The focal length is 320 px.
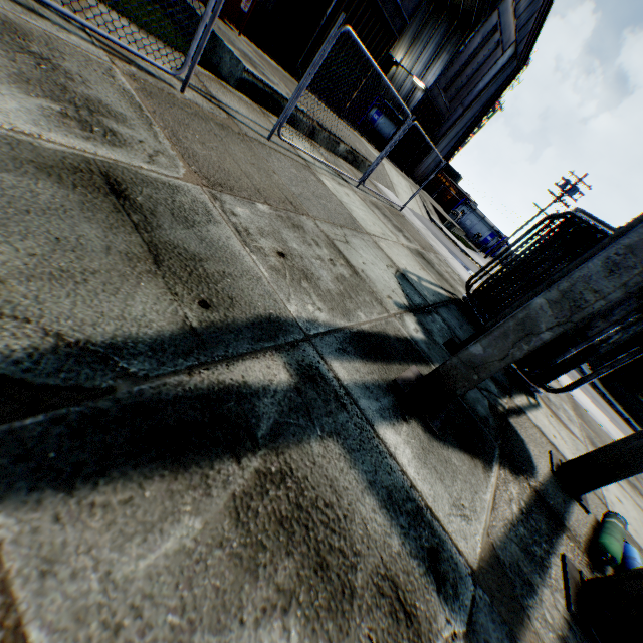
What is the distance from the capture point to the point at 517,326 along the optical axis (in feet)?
8.55

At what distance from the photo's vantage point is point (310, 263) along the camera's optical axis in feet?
12.0

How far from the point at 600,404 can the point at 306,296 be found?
62.7ft

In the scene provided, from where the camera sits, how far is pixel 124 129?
291 cm

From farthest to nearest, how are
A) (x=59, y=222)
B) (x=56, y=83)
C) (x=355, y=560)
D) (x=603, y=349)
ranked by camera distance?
(x=603, y=349)
(x=56, y=83)
(x=59, y=222)
(x=355, y=560)

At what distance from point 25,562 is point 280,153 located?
6.49 meters

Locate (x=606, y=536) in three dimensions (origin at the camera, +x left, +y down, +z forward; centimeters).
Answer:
(-314, 237, 354)

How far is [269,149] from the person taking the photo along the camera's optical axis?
5.79m

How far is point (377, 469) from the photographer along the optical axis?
2148 millimetres

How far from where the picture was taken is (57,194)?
1911mm

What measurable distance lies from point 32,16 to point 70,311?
382cm

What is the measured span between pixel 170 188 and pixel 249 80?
6098mm

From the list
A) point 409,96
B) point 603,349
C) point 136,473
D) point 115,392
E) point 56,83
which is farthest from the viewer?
point 409,96

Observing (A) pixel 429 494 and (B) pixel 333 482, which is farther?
(A) pixel 429 494

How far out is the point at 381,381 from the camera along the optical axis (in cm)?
295

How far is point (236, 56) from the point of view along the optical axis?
7047mm

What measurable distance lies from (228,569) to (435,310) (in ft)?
17.7

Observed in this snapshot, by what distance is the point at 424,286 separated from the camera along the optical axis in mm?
6629

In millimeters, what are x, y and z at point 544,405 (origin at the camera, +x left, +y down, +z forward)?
(-4597, 1733, 6641)

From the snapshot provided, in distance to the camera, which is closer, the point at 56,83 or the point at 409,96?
the point at 56,83

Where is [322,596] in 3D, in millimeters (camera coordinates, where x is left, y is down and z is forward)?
(-2, 1197, 1400)

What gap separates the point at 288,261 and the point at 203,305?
1.40 metres

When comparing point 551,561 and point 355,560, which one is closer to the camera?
point 355,560
